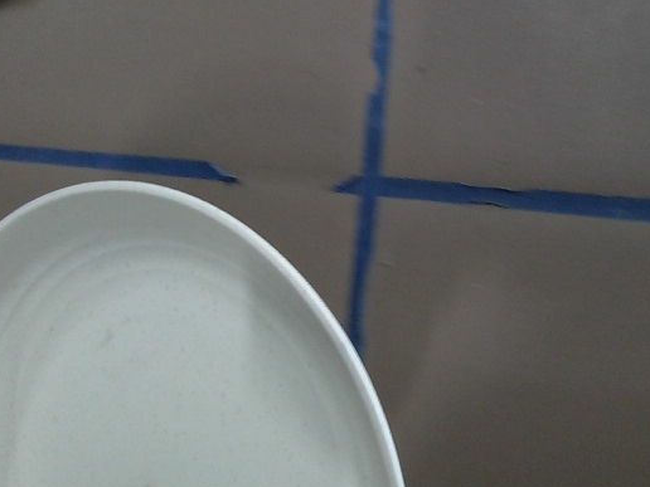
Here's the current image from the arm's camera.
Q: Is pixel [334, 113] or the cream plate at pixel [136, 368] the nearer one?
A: cream plate at pixel [136, 368]
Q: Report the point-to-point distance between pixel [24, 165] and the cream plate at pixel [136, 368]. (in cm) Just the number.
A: 21.4
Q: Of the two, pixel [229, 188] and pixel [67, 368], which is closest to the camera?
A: pixel [67, 368]
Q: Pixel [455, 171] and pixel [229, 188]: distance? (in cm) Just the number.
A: 11.9
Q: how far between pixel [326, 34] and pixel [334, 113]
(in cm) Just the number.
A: 4.1
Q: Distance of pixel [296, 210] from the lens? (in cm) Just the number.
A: 29.7
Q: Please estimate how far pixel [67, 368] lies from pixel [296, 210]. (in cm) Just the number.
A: 12.7
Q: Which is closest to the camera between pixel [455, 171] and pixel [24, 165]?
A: pixel [455, 171]
